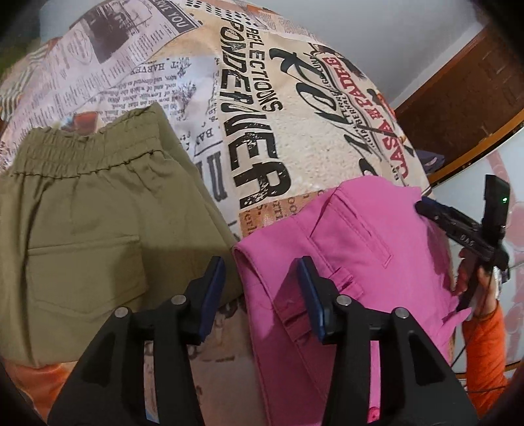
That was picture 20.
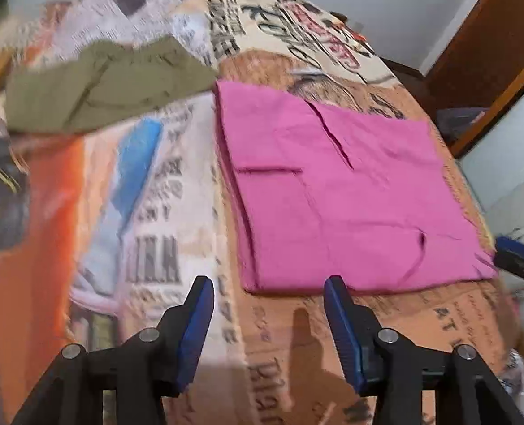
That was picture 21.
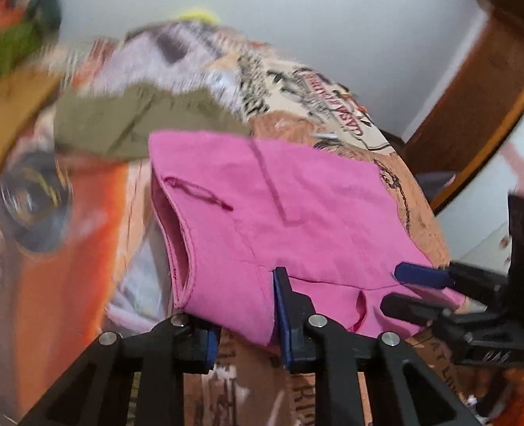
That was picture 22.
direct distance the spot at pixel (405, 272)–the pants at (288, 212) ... 12.5 cm
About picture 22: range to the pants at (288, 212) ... 18.7 cm
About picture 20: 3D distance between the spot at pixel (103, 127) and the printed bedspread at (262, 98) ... 18.0 cm
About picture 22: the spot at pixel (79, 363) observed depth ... 4.8 cm
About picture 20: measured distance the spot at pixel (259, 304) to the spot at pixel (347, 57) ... 170.4 cm
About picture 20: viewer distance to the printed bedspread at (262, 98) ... 21.4 cm
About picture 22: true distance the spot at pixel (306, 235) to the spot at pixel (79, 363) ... 16.7 cm
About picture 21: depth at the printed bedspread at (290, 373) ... 12.5 cm
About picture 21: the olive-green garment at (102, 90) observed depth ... 31.2 cm
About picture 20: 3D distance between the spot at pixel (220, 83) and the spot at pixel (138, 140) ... 13.2 cm
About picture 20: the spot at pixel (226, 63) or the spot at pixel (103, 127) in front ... the spot at pixel (103, 127)
